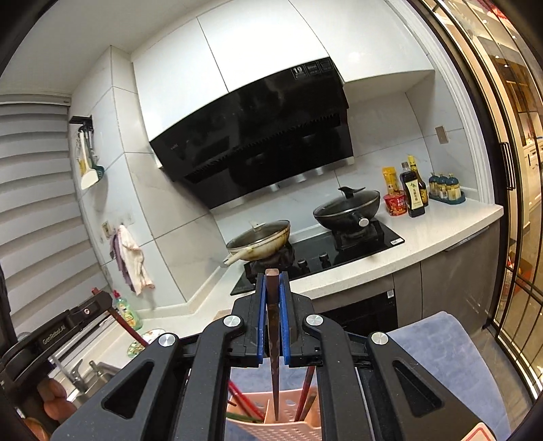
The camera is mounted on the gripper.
In this picture, how far from the camera is the spot at pixel (422, 356)?
[1] 6.4 in [2] 11.9 in
[2] 11.9 in
Tell me the distance from the viewpoint to the spot at pixel (229, 115).
[1] 30.4 in [2] 16.9 in [3] 9.4 in
[1] 30.4 in
Find which of the spot at pixel (376, 310) and the spot at pixel (100, 253) lies farther from the camera.
[1] the spot at pixel (100, 253) [2] the spot at pixel (376, 310)
[1] the spot at pixel (100, 253)
From where the camera sits, does the spot at pixel (441, 193) lie nearer than the spot at pixel (264, 71)?
[1] No [2] Yes
[1] No
